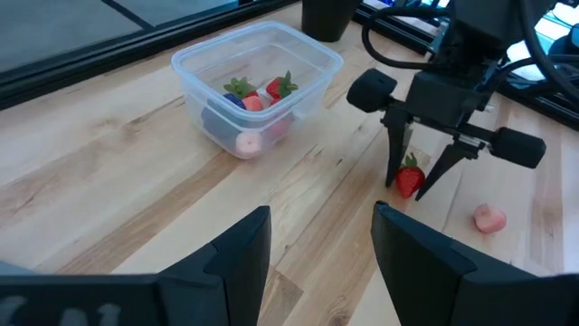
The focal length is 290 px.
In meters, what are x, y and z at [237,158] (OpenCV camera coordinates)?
(-0.061, -0.008, 0.327)

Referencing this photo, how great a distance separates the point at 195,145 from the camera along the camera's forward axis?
0.326 meters

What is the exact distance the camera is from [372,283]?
26.6cm

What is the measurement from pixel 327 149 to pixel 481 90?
17.3cm

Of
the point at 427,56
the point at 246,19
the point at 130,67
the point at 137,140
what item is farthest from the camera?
the point at 427,56

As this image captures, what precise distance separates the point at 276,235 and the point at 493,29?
0.787 ft

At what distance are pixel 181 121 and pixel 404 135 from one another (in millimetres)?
253

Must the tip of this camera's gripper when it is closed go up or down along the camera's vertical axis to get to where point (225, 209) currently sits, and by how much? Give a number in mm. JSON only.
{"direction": "down", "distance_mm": 23}

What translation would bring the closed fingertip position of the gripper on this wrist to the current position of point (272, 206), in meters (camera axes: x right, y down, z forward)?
(-0.030, 0.021, 0.188)

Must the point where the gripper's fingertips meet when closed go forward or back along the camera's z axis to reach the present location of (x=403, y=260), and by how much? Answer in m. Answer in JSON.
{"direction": "back", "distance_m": 0.029}

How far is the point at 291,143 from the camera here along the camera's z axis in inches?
14.21

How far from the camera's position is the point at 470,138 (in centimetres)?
28.5

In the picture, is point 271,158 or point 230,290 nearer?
point 230,290

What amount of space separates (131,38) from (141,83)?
8.6 cm

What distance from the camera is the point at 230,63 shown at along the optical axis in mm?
352

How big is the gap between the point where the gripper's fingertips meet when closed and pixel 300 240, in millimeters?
177

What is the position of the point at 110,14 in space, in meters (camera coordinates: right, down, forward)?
(-1.294, -1.078, 2.067)

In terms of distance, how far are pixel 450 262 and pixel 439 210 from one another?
0.311 meters

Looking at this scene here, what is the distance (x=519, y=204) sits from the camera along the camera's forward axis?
1.230 ft

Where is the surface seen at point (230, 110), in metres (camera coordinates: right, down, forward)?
(-0.054, -0.049, 0.257)

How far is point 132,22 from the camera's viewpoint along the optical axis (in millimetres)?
2069

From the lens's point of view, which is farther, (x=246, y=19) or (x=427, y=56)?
(x=427, y=56)

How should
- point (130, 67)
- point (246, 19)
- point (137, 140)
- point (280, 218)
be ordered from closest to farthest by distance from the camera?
point (280, 218)
point (137, 140)
point (130, 67)
point (246, 19)

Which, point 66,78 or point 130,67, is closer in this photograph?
point 66,78

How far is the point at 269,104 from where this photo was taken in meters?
0.388

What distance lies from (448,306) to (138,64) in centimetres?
44.5

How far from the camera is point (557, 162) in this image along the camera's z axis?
455 mm
